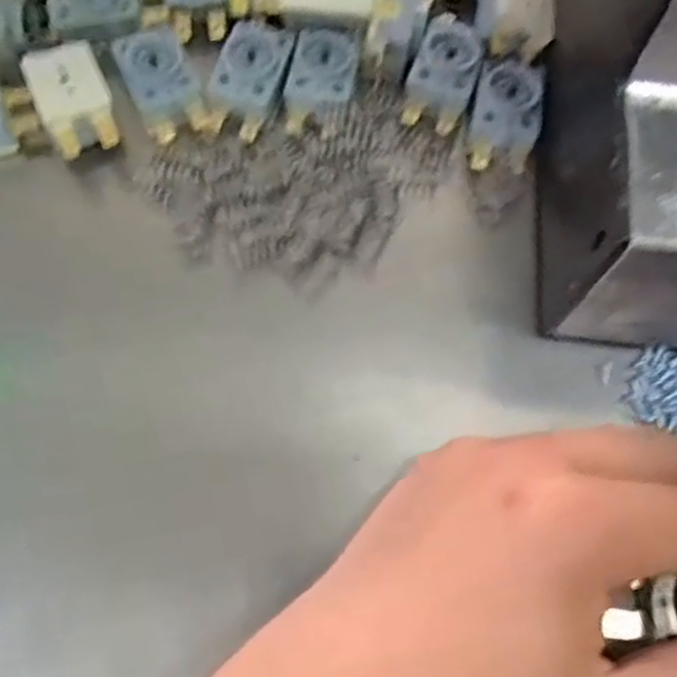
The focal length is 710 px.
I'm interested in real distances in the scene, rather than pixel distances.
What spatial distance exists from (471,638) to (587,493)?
0.046 m

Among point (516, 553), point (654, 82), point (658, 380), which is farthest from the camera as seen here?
point (658, 380)

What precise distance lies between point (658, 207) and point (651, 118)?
29mm

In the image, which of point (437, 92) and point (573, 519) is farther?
point (437, 92)

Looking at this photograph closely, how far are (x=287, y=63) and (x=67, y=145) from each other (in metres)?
0.093

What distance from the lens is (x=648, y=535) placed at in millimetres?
173

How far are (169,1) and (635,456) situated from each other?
259mm

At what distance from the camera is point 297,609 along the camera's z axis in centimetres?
20.7

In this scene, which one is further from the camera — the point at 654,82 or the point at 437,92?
the point at 437,92

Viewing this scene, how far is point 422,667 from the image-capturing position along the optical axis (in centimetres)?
17.9

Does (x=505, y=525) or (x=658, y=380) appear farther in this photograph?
(x=658, y=380)

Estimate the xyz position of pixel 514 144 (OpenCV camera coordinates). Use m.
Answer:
(0.070, -0.078, 0.285)

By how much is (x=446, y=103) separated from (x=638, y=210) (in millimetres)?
119

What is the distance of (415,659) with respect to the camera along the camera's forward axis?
0.180 meters

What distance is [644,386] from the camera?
0.263m

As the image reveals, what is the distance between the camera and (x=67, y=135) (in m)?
0.274

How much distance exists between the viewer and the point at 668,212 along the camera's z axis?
19.9 cm

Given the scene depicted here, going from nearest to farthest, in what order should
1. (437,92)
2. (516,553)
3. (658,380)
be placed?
(516,553)
(658,380)
(437,92)

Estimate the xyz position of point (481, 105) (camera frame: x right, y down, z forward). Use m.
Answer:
(0.058, -0.094, 0.287)

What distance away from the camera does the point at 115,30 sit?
1.009ft

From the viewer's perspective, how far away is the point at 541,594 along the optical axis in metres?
0.166

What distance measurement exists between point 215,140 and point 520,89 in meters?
0.125

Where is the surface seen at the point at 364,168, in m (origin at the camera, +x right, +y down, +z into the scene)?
(0.010, -0.068, 0.286)
